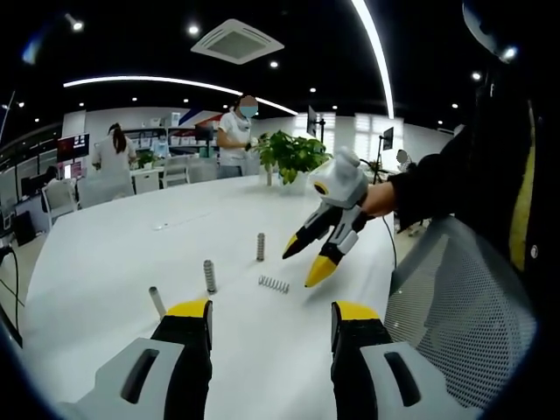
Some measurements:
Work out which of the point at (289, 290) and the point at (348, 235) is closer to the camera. the point at (348, 235)
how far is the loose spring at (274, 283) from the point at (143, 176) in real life 285.4 cm
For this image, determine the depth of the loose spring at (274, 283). 30.0 cm
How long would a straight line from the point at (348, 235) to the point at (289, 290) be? 13.0 cm
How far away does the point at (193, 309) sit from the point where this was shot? 8.6 cm
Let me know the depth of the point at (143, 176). 222.3 cm
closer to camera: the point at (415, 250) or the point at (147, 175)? the point at (415, 250)
